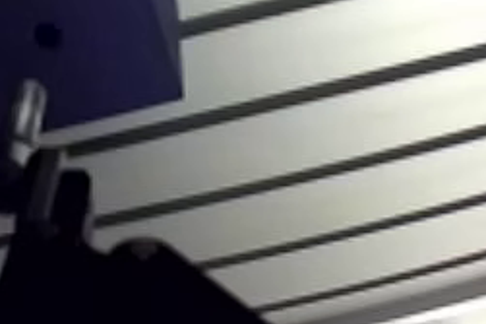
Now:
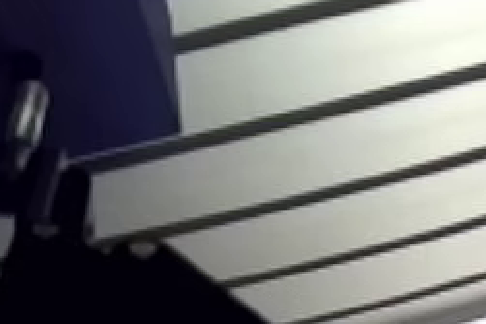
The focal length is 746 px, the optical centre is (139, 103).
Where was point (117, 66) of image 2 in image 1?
[127, 38]
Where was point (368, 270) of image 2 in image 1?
[365, 247]
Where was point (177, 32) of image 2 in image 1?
[182, 16]
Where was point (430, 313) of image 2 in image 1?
[427, 292]
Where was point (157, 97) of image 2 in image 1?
[162, 67]
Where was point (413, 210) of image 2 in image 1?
[405, 189]
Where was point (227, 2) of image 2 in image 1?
out of view
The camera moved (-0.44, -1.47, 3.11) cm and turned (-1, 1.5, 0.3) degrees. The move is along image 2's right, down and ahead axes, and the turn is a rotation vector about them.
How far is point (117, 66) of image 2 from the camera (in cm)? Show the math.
Same point in image 1: (127, 38)
Lens distortion: small
With the camera's turn undone = (127, 38) rotated by (1, -1.5, -0.3) degrees = (107, 25)
Parallax in y = 25 - 66 = -41 px
Pixels from centre = 25 - 103 = -78 px
Depth = (focal length · move down - pixels from centre · move ahead) / parallax = (746 · (-1.47) - (-78) · 3.11) / (-41) = (-1096.62 - (-242.58)) / (-41) = -854.04 / (-41) = 20.8 cm
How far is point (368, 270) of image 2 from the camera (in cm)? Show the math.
Same point in image 1: (365, 247)
Lens distortion: too large to triangulate
Estimated depth ≈ 37.8 cm
